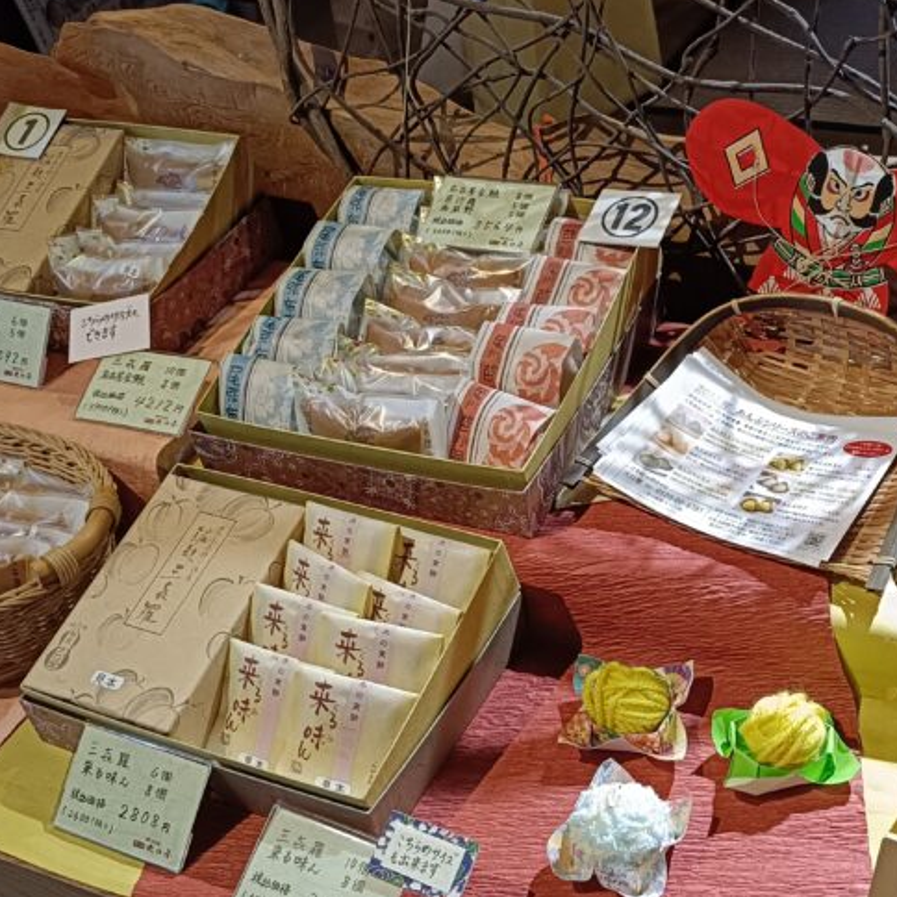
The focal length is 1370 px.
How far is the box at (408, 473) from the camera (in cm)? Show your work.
Opposite edges: (188, 453), (643, 330)
Real span ≈ 33.2 cm
Span in pixels = √((643 - 188)² + (453 - 330)²) = 471 px
Distance from the camera = focal length · real span / span in pixels = 1370 · 33.2 / 471 = 96.6 cm
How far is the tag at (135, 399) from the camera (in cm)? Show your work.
Opposite edges: (89, 381), (197, 402)
Real span ≈ 8.4 cm
Span in pixels = √((197 - 89)² + (402 - 381)²) = 110 px
Distance from the camera = focal length · real span / span in pixels = 1370 · 8.4 / 110 = 104.6 cm
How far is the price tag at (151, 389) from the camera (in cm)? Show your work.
Opposite edges: (90, 380), (197, 401)
Real span ≈ 8.4 cm
Span in pixels = √((197 - 90)² + (401 - 380)²) = 109 px
Distance from the camera = focal length · real span / span in pixels = 1370 · 8.4 / 109 = 105.6 cm
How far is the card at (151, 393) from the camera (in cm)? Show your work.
Opposite edges: (90, 380), (197, 401)
Real span ≈ 8.4 cm
Span in pixels = √((197 - 90)² + (401 - 380)²) = 109 px
Distance from the camera = focal length · real span / span in pixels = 1370 · 8.4 / 109 = 105.6 cm
